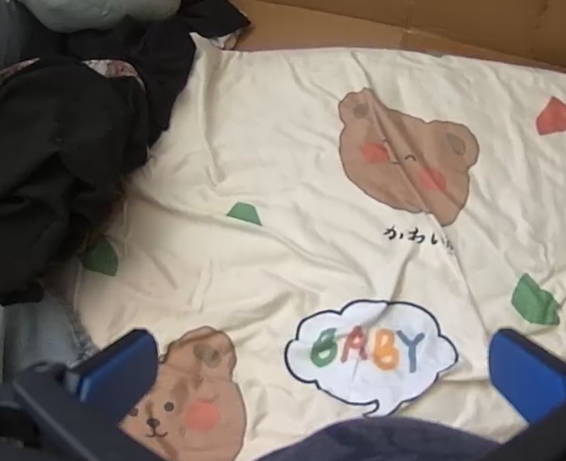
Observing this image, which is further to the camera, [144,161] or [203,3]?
[203,3]

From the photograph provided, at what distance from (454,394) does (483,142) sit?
1.122 feet

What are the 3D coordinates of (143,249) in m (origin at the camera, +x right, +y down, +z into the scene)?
(-0.169, 0.024, 0.613)

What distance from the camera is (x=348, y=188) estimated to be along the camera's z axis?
0.636 metres

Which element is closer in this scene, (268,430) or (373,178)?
(268,430)

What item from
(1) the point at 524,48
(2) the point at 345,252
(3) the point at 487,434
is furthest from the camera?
(1) the point at 524,48

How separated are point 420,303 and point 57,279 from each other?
43.2cm

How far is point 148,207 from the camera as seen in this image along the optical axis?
2.104ft

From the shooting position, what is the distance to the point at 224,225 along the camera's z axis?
2.049 feet

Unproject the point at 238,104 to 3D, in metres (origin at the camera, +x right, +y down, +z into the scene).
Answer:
(-0.063, -0.176, 0.713)

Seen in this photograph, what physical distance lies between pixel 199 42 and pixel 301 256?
1.196 feet

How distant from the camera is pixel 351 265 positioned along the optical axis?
585 millimetres

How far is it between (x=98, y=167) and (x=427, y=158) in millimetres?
403

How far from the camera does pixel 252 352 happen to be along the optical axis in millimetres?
546

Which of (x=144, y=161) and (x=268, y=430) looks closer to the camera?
(x=268, y=430)

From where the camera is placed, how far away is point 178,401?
52.5 cm

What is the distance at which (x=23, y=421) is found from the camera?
0.086m

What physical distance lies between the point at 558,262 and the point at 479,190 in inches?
5.34

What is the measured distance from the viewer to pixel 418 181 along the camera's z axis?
630mm

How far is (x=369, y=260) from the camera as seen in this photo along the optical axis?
58.7 centimetres

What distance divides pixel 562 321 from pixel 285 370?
0.317 m

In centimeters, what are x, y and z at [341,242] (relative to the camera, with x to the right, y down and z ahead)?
(6.7, 1.4, 60.2)

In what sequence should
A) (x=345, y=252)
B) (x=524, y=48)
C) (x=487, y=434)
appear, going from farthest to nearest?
(x=524, y=48) > (x=345, y=252) > (x=487, y=434)
